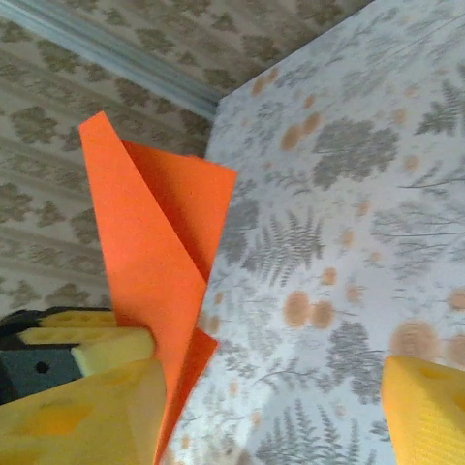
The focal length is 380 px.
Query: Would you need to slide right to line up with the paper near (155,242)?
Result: No
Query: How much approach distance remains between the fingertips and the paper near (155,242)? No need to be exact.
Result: 10 cm
